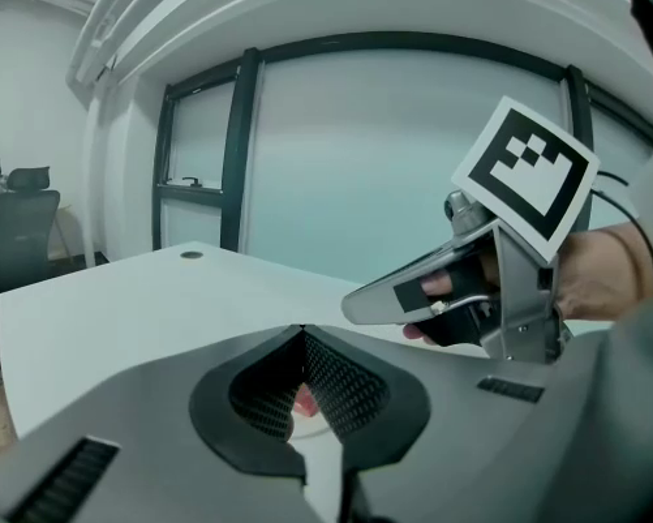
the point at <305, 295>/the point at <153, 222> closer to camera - The point at <305, 295>.
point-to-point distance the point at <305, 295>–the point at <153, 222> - 165.9 centimeters.
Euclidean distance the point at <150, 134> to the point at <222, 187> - 94.7 centimeters.
